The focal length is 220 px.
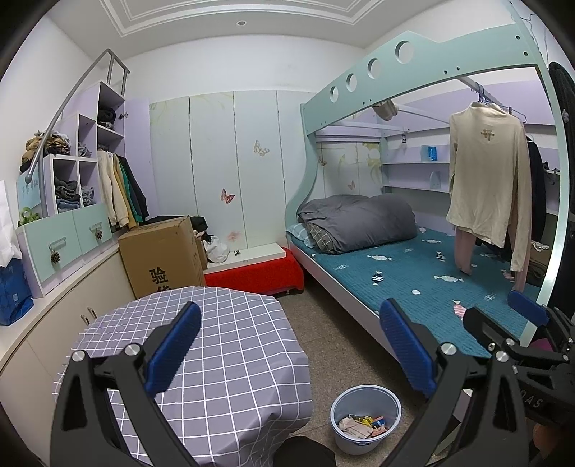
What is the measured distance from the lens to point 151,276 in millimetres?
1124

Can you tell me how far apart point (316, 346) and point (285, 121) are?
1.85 metres

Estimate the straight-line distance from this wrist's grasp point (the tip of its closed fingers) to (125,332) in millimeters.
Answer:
528

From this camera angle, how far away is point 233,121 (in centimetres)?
168.8

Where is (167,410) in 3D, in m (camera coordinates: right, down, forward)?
(-0.186, 0.259, 0.224)

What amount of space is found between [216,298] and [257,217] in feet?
4.79

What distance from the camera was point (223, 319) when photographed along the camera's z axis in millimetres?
469

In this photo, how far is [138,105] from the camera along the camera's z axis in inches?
51.28

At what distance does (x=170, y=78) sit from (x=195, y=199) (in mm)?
1224

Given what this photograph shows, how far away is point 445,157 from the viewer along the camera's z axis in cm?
143.0

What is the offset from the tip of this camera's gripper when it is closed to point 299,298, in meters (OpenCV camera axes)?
(0.087, 0.450, 1.683)

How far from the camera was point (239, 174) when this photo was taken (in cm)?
182.6

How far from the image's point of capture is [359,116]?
2003 millimetres

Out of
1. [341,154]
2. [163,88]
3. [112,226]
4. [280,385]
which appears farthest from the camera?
[341,154]

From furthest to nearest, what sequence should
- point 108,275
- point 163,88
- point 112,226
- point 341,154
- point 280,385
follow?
point 341,154, point 163,88, point 112,226, point 108,275, point 280,385

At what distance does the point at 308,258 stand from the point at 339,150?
1163 millimetres

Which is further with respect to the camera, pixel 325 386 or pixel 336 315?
pixel 336 315

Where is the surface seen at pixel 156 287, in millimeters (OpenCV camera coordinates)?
(-806, 283, 1146)

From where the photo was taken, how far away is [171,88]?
1.43 meters

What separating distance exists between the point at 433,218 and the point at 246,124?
190.4 centimetres

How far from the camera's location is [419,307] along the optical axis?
2.629 feet

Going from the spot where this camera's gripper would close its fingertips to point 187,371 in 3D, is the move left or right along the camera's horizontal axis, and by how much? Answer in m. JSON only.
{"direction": "left", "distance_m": 0.180}

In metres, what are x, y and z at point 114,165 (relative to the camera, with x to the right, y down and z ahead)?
(-1.194, -0.514, 1.099)

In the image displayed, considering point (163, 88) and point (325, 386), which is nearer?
point (325, 386)

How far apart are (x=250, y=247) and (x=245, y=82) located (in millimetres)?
1567

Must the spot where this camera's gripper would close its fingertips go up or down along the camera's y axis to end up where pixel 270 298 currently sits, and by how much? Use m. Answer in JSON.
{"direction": "down", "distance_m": 0.111}
